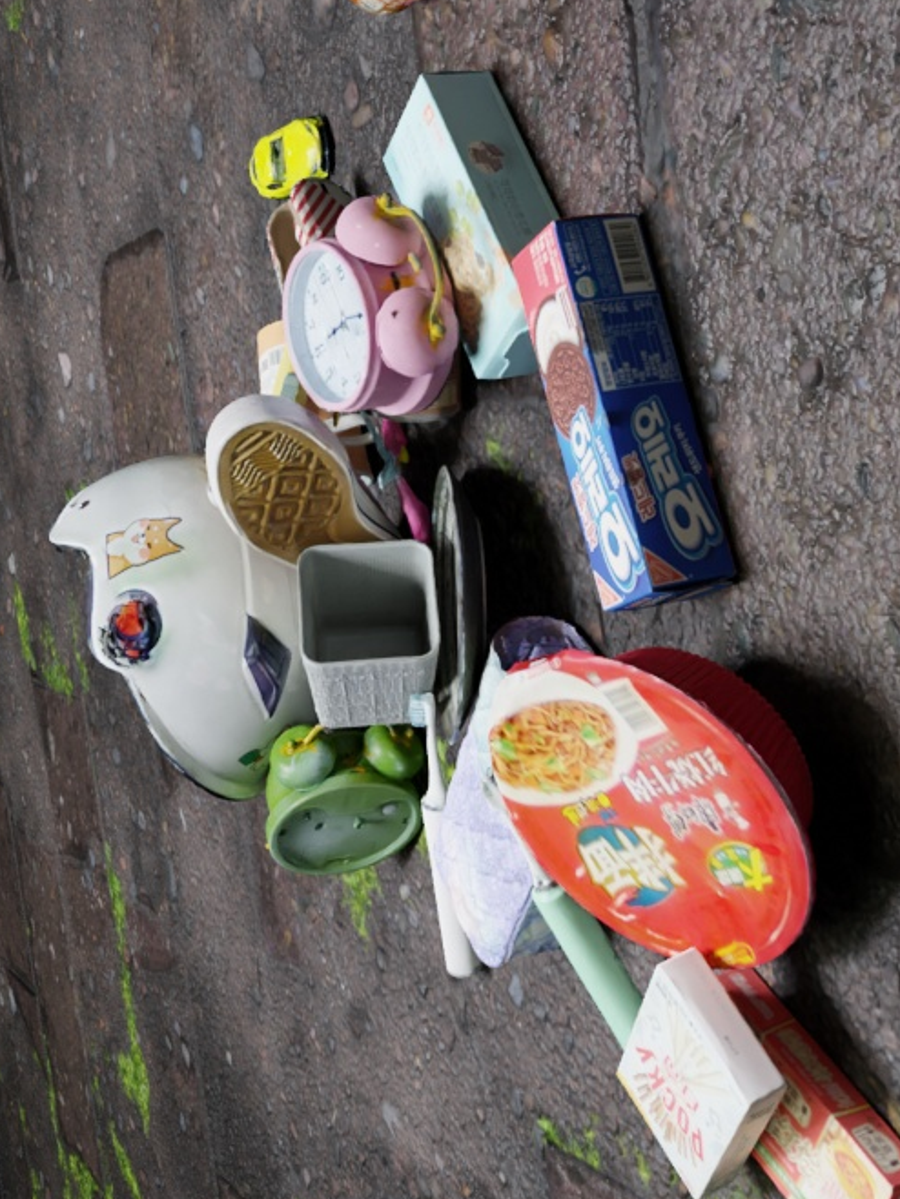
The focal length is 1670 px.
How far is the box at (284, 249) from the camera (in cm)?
116.9
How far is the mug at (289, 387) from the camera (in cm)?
122.5
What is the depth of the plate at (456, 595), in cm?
107.0
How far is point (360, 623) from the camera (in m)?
1.09
